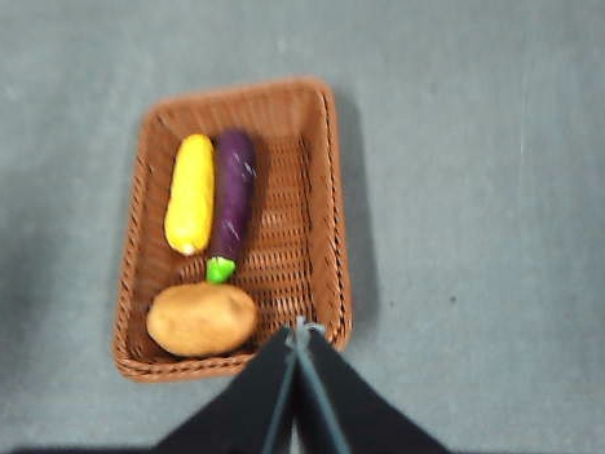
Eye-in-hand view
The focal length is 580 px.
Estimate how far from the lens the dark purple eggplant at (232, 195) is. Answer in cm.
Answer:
53.8 centimeters.
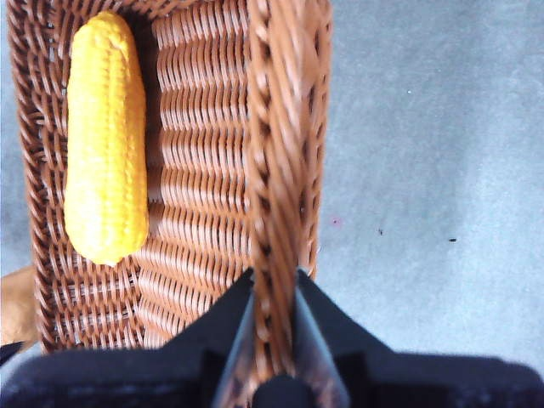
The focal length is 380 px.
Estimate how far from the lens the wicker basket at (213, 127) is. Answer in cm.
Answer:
18.7 centimeters.
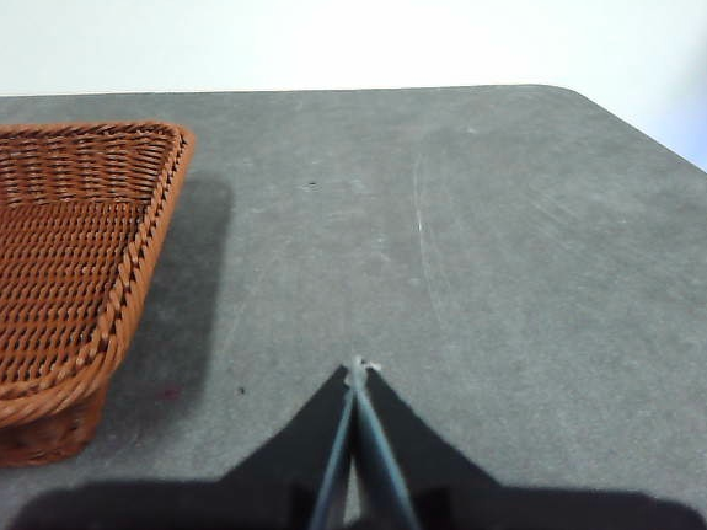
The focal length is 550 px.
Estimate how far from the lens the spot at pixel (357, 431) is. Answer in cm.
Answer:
11.4 centimeters.
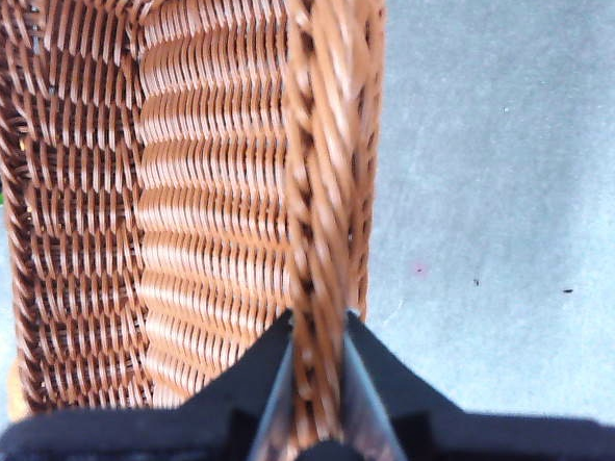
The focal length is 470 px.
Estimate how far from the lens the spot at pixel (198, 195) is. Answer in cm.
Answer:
21.1 centimeters.
